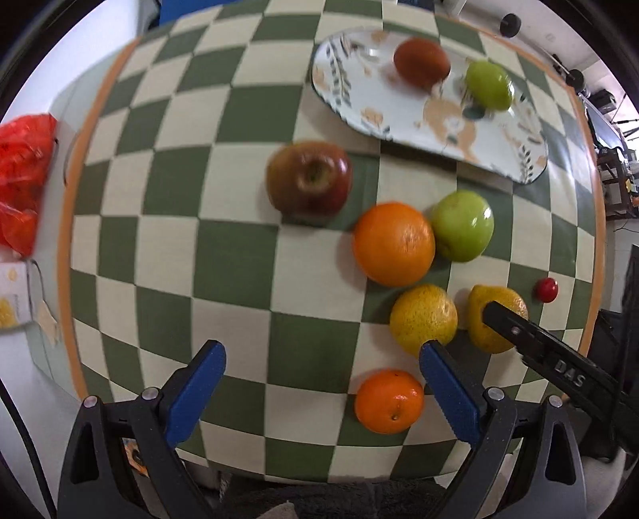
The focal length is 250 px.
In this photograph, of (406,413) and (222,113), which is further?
(222,113)

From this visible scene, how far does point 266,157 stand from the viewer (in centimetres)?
20.3

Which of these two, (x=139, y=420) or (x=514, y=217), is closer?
(x=139, y=420)

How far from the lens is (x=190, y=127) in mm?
200

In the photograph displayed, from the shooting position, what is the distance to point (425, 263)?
165mm

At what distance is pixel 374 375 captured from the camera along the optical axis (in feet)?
0.648

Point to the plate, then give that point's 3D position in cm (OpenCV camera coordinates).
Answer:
(359, 104), at (3.6, -15.6, 18.9)

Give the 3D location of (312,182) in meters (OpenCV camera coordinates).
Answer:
(-0.006, -0.057, 0.151)

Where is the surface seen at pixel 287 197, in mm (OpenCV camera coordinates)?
(-23, -49, 157)

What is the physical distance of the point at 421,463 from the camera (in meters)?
0.227

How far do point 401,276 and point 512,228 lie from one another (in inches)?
6.48

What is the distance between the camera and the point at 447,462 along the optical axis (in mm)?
227

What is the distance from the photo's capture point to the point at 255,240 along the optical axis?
20.8 cm

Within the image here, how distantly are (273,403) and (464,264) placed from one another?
234mm

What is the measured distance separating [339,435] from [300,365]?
99 millimetres

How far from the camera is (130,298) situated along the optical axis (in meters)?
0.214

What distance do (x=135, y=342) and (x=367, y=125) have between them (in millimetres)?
334

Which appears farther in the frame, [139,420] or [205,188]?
[205,188]
